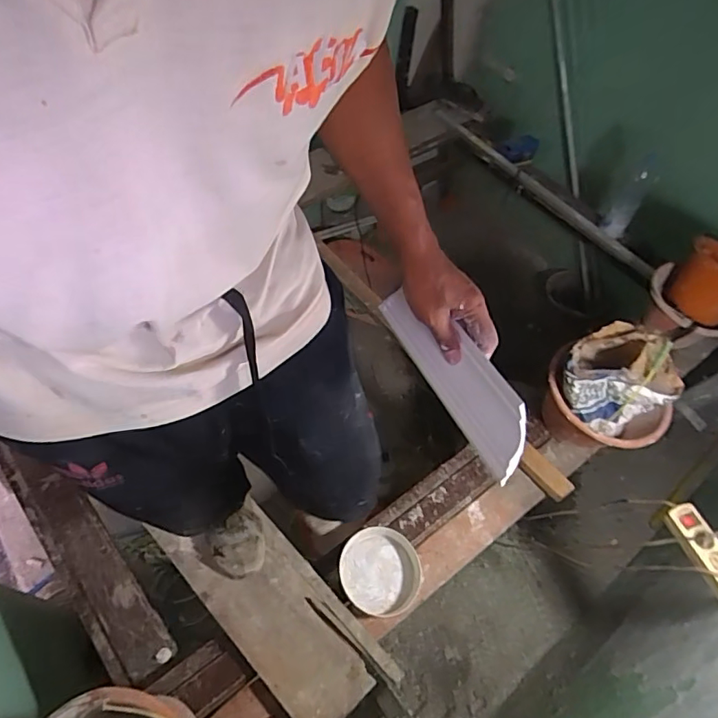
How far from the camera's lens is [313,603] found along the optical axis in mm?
1142

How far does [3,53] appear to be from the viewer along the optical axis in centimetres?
16.6

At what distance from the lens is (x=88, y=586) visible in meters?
1.196

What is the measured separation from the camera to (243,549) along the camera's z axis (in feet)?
3.732

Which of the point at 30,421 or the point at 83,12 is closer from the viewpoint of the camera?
the point at 83,12

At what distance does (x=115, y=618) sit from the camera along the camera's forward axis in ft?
3.848

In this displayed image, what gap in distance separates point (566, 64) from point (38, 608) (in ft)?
9.313

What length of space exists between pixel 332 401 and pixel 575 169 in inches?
83.20

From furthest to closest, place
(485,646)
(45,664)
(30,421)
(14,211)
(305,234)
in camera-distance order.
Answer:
(485,646) → (45,664) → (305,234) → (30,421) → (14,211)

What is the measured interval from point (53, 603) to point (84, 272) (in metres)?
2.030

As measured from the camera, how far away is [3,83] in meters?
0.174

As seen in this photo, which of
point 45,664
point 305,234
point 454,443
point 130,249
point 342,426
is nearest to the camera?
point 130,249

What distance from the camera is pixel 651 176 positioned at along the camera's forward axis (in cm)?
170.2

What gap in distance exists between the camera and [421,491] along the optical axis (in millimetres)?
1338

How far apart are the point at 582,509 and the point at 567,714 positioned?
1.008 m

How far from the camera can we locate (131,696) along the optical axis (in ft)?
2.831

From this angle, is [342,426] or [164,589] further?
[164,589]

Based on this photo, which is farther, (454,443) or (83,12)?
(454,443)

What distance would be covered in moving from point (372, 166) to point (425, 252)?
10.1cm

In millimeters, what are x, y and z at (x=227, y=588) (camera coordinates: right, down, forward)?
(-287, 502, 1137)

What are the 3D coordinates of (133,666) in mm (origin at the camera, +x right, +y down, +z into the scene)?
(-488, 666, 1126)

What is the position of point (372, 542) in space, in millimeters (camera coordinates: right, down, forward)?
(32, 435, 1229)

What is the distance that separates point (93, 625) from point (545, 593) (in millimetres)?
1543
